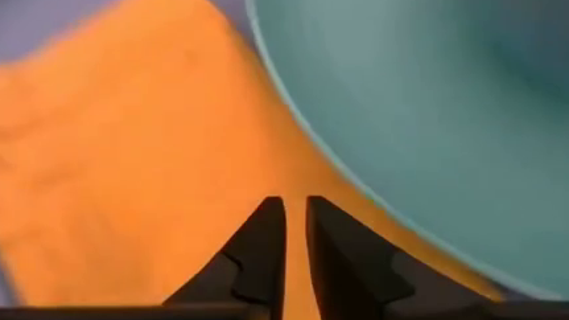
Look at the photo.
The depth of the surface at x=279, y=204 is 10.1 centimetres.
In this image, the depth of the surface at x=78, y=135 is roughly 16.9 centimetres.
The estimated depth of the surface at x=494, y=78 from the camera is 17.0 centimetres.
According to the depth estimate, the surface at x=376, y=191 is 13.7 centimetres from the camera.
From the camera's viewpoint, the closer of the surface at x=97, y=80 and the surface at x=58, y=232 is the surface at x=58, y=232.
